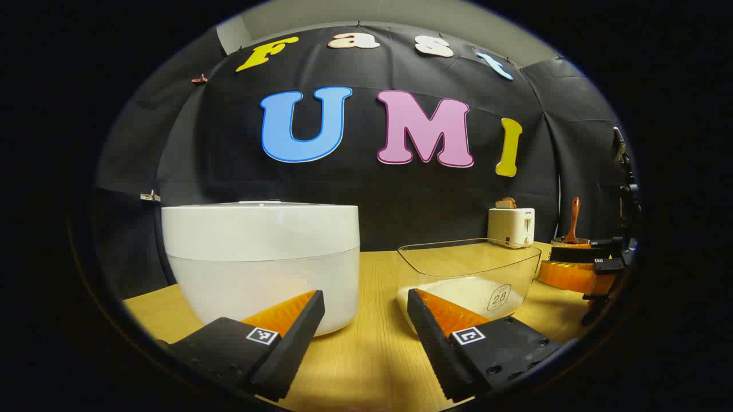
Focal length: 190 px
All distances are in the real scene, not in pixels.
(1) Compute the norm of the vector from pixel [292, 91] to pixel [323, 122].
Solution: 19.9 centimetres
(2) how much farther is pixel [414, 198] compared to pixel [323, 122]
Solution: 10.5 centimetres
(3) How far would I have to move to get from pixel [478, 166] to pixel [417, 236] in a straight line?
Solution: 39.1 centimetres
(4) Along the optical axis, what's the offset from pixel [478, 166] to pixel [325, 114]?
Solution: -8.1 centimetres
